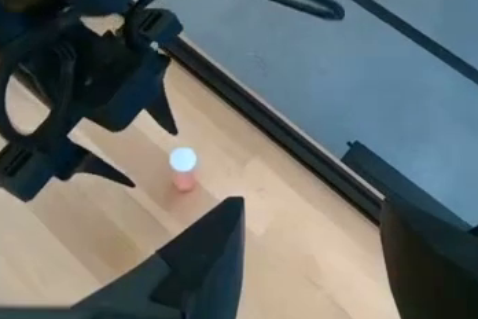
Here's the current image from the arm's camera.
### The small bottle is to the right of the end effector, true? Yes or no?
no

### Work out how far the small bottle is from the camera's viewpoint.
about 17.4 inches

